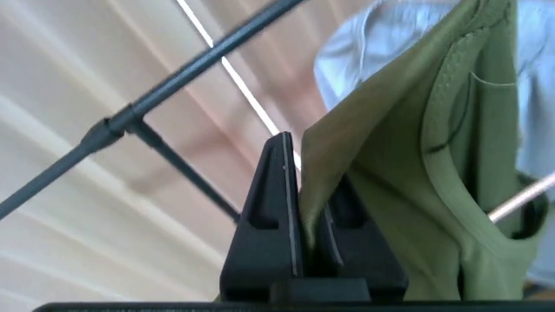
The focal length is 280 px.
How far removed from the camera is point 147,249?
950mm

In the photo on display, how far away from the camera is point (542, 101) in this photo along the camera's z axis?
1.116ft

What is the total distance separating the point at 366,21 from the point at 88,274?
1111mm

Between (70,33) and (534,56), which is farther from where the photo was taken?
(70,33)

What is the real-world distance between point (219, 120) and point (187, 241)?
0.476 meters

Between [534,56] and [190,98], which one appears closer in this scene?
[534,56]

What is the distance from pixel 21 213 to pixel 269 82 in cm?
76.9

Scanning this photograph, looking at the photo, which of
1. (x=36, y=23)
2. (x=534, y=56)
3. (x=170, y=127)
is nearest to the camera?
(x=534, y=56)

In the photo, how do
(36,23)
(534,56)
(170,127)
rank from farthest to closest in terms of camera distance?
(170,127) > (36,23) > (534,56)

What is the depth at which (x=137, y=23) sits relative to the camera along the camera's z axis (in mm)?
602

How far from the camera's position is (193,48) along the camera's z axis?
628 mm

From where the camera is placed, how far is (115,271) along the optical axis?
0.963 m

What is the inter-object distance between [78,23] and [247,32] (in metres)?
0.424

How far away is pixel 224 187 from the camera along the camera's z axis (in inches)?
35.07

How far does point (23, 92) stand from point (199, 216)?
559 millimetres

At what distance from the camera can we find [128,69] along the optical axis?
2.084 feet

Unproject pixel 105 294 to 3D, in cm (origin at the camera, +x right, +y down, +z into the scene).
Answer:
(-63.4, 50.9, 101.3)

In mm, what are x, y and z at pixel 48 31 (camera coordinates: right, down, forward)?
(-462, -251, 555)

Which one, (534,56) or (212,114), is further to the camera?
(212,114)

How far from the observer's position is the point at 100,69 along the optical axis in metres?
0.614

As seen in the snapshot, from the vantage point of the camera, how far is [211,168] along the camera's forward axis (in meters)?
0.835

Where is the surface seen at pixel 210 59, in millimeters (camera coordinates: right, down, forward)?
(-93, -133, 387)

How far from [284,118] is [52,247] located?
2.639ft
